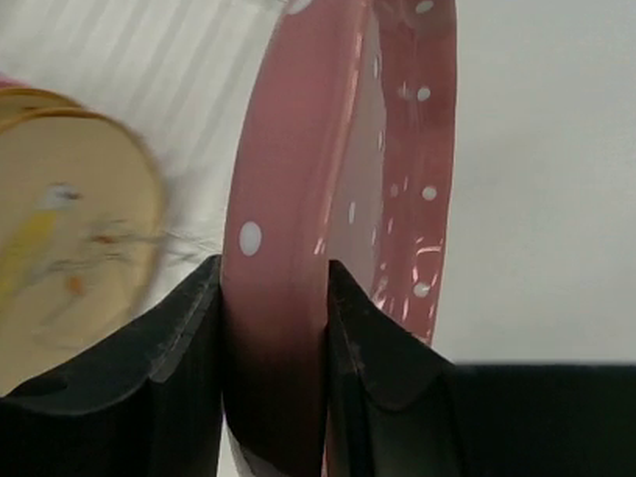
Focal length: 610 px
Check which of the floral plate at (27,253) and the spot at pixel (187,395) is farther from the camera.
floral plate at (27,253)
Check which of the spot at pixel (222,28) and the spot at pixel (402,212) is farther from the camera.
spot at pixel (222,28)
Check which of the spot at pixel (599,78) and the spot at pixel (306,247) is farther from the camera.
spot at pixel (599,78)
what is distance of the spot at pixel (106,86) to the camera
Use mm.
460
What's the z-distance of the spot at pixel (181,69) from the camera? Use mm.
461
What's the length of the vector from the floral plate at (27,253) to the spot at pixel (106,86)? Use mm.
179
